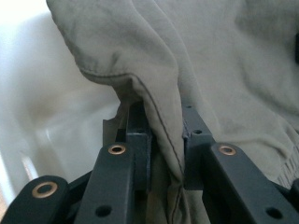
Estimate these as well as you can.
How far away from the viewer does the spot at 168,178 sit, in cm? 8 cm
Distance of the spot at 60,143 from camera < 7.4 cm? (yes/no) no
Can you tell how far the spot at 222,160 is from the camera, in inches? 3 in
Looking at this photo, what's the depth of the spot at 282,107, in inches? 7 in
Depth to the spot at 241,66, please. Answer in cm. 19 cm
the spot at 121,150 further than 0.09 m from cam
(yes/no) no
